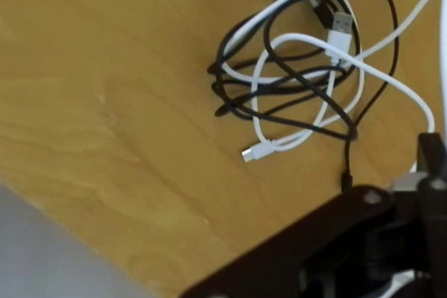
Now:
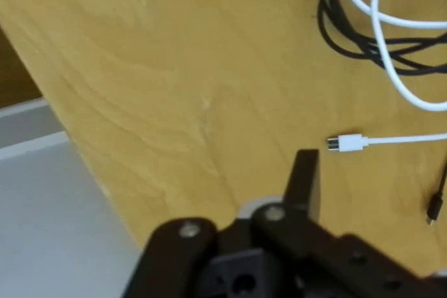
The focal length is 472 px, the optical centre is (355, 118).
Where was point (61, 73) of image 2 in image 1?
out of view
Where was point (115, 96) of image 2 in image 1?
[8, 115]
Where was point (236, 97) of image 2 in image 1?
[128, 84]
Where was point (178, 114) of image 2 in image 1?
[77, 114]
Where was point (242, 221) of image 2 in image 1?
on the gripper
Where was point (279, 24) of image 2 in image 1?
[143, 4]
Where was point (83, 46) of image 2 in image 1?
out of view
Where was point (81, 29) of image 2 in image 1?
out of view
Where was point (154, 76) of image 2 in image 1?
[39, 85]
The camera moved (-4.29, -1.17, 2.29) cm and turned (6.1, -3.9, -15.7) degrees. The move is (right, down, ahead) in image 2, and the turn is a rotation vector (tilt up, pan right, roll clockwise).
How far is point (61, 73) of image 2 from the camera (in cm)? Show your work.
Match in image 1: out of view, so can't triangulate
Estimated depth ≈ 24.6 cm
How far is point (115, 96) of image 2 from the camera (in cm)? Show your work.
Match in image 1: (8, 115)
Lens distortion: small
Without the rotation = (8, 115) rotated by (-6.1, 3.9, 15.7) degrees = (63, 79)
Shift in x = 63 - 115 = -52 px
Pixels from centre = 63 - 355 = -292 px
Depth = (focal length × move right - pixels from centre × move ahead) / shift = (472 × (-4.29) - (-292) × 2.29) / (-52) = (-2024.88 - (-668.68)) / (-52) = -1356.2 / (-52) = 26.1 cm
